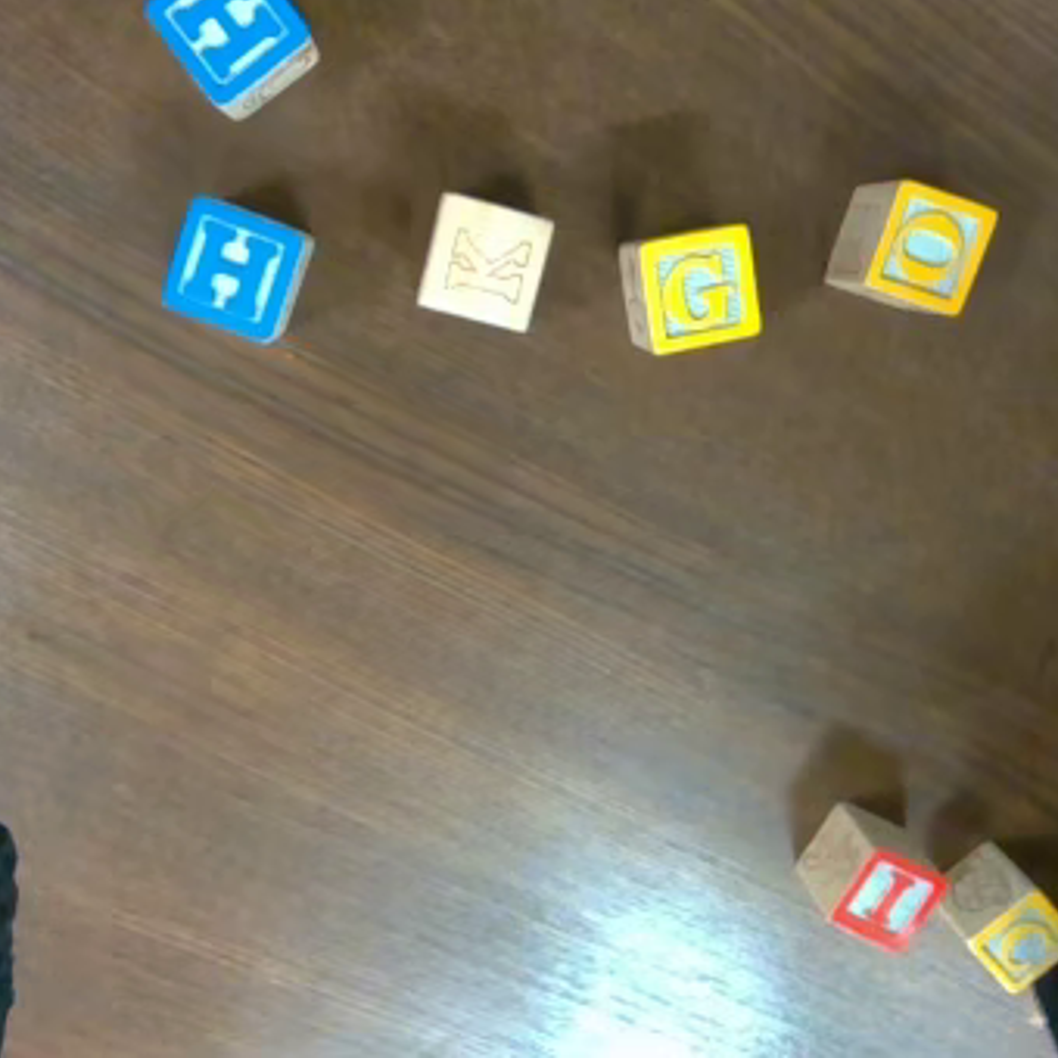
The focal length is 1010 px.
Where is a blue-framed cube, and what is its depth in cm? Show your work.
Pixel: (244, 253)
Edge pixels: (178, 251), (295, 291)
Size in pixels = sqrt((295 - 178)^2 + (291 - 251)^2) = 124 px
Actual size: about 3.1 cm
Depth = focal length * actual size / size in pixels = 1010 * 3.1 / 124 = 25.2 cm
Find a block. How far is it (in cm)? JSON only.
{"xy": [231, 26], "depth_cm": 24.9}
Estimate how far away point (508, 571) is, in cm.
32.0
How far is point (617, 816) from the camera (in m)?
0.344
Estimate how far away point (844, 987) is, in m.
0.370
